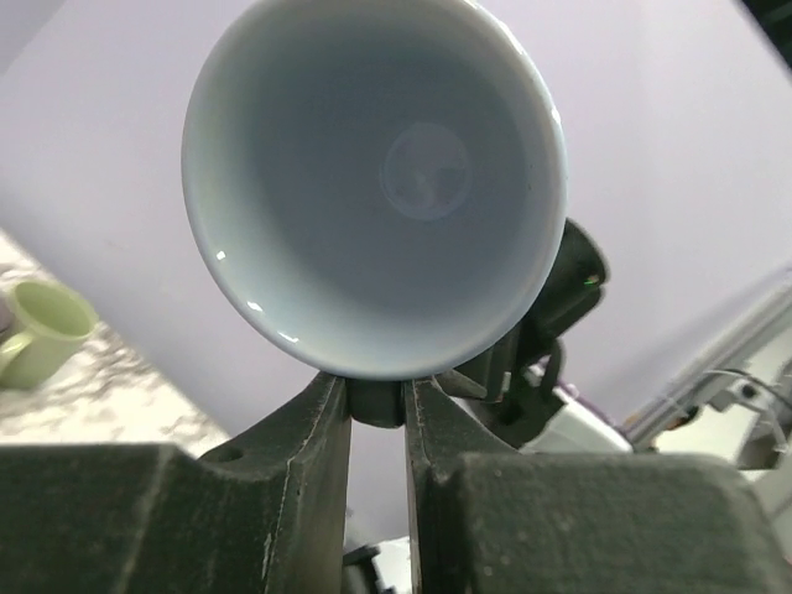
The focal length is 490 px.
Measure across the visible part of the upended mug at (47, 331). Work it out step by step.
Actual span ≈ 11.0 cm
Edge pixels: (40, 383), (55, 284)
Span in the image = sqrt((55 - 40)^2 + (383 - 284)^2) = 100 px
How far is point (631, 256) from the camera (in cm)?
72.6
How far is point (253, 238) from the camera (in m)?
0.126
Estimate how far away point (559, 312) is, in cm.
31.1
